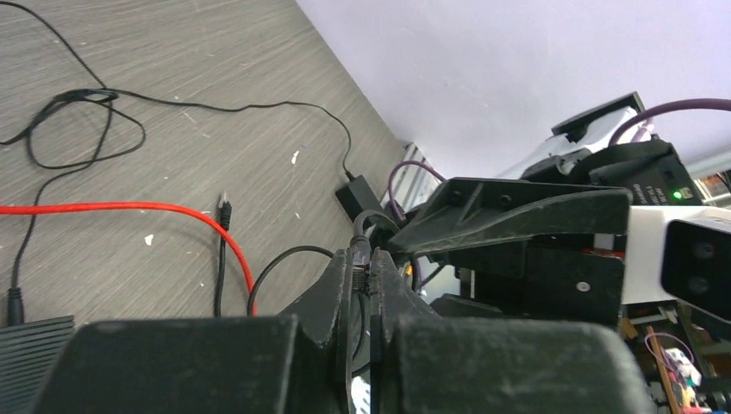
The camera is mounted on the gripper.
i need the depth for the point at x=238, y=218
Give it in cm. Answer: About 41.5 centimetres.
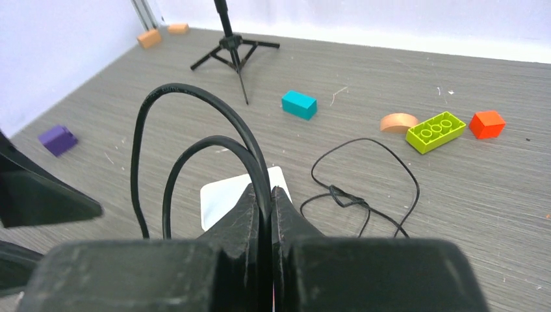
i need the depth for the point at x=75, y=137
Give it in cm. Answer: About 48.1 centimetres.
